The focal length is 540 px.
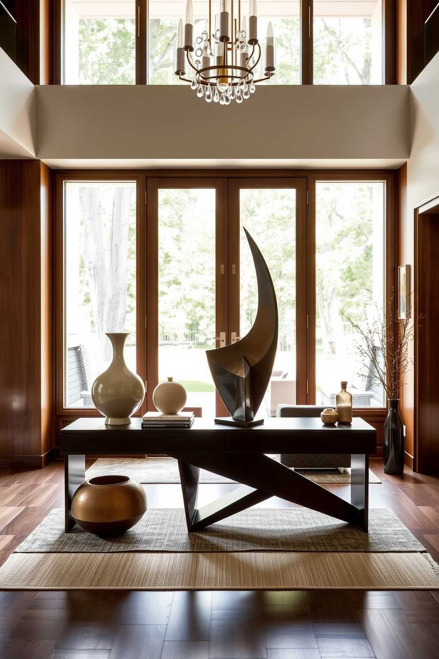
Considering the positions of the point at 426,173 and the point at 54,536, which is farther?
the point at 426,173

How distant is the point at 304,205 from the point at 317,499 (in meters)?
3.02

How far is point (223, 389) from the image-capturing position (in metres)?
3.31

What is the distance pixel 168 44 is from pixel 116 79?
61cm

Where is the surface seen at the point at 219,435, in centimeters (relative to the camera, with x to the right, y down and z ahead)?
(0, 61, 312)

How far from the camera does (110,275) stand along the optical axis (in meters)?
5.34

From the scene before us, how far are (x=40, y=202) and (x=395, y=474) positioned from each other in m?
3.92

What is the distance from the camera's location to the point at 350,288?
5332 millimetres

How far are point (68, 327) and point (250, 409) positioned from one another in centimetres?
271

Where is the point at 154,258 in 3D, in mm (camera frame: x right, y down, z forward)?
(-637, -694, 5312)

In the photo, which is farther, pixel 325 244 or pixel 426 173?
pixel 325 244

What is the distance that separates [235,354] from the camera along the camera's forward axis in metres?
3.26

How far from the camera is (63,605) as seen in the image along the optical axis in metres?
2.41

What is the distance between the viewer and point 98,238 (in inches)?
210

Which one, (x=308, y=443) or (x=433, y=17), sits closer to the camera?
(x=308, y=443)

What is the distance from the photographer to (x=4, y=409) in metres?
4.90

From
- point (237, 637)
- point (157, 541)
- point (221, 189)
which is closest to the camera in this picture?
point (237, 637)

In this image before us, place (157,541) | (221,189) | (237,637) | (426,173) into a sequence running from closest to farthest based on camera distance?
(237,637)
(157,541)
(426,173)
(221,189)

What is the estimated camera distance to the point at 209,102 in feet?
16.3

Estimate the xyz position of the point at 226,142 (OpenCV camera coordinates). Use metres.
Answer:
(0.06, -1.68, 4.85)

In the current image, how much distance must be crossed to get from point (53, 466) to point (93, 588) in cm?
257

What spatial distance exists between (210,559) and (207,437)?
65cm

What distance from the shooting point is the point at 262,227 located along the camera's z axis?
5.32 meters
